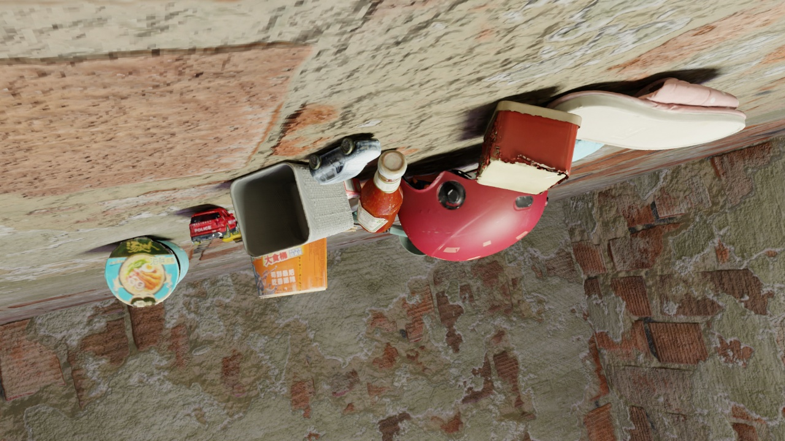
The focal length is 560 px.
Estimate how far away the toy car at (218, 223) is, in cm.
77.5
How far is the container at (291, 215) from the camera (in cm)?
65.3
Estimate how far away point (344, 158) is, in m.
0.567
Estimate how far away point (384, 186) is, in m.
0.724
